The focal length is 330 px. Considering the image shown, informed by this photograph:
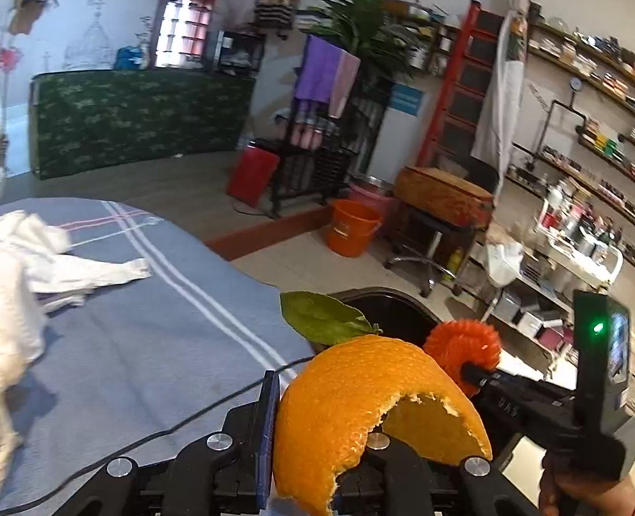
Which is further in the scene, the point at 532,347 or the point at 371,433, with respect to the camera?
the point at 532,347

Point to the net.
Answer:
[460, 343]

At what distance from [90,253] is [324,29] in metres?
2.272

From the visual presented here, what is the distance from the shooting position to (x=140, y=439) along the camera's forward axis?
5.96 inches

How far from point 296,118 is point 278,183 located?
0.350 meters

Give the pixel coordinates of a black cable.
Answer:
(190, 418)

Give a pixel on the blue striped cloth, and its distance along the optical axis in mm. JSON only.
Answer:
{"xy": [136, 338], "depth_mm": 221}

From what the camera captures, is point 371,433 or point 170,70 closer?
point 371,433

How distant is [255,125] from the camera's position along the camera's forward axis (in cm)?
285.8

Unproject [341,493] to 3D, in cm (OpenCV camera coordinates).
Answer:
(0.6, 5.0, 5.7)

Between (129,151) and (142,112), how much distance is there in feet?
0.995

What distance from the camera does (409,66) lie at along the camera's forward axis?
1.890m

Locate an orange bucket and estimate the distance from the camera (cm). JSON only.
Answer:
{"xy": [353, 228], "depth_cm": 179.8}

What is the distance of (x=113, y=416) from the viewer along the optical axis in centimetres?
15.8

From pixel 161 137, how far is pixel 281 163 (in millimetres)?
1273

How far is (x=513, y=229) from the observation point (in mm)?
1884

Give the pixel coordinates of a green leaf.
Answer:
(324, 316)

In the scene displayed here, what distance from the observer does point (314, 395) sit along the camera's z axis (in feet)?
0.285

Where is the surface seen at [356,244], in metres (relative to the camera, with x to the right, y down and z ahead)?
(0.218, -0.080, 1.846)

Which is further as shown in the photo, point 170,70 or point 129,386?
point 170,70

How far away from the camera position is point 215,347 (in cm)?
23.5

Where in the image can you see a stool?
(435,236)

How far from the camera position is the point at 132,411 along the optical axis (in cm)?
16.6
